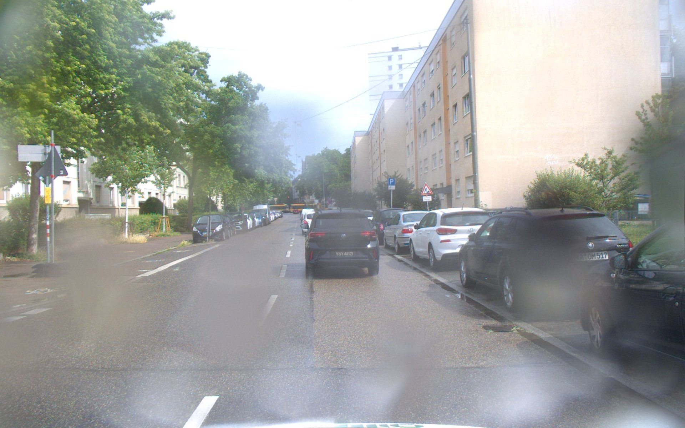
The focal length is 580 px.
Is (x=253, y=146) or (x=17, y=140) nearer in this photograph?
(x=17, y=140)

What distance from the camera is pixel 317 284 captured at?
12.5 metres

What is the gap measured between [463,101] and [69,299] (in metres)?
35.4

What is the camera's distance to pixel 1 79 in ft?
59.9

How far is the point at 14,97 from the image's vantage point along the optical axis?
17376 mm

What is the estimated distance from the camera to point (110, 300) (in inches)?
404

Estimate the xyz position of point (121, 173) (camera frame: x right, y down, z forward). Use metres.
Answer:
(-11.85, -1.82, 30.06)

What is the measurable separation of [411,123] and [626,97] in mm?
31862

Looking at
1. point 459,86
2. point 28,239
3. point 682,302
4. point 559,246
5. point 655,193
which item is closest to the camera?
point 682,302

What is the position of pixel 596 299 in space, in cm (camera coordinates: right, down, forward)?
(271, 92, 630)

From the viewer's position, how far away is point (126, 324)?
306 inches

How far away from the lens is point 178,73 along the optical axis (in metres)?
19.3

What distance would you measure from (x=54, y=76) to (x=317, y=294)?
12.6 meters

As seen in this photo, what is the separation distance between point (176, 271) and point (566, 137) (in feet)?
99.8

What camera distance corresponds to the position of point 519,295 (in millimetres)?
8110

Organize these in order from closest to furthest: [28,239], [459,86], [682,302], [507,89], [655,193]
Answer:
[682,302]
[655,193]
[28,239]
[507,89]
[459,86]

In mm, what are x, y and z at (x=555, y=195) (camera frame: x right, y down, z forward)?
(8855, -606, 24615)

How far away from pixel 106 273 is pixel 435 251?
876cm

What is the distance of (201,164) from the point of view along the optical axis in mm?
45098

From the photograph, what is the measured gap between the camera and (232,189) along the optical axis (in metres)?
72.8

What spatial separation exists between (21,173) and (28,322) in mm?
13028

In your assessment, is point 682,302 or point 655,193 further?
point 655,193

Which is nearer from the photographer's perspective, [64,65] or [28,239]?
[64,65]
